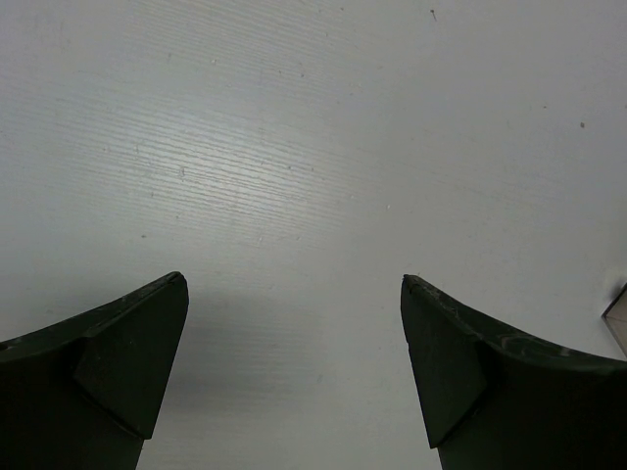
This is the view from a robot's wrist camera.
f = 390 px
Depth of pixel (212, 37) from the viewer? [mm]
Roughly 275 mm from the viewpoint.
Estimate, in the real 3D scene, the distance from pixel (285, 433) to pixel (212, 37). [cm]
Approximately 30.3 cm.
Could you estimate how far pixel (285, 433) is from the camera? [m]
Depth: 0.299 m.
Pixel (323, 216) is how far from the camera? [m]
About 0.306 m.
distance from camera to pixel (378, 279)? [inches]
I'd say 12.7 in.
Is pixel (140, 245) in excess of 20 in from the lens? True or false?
False.
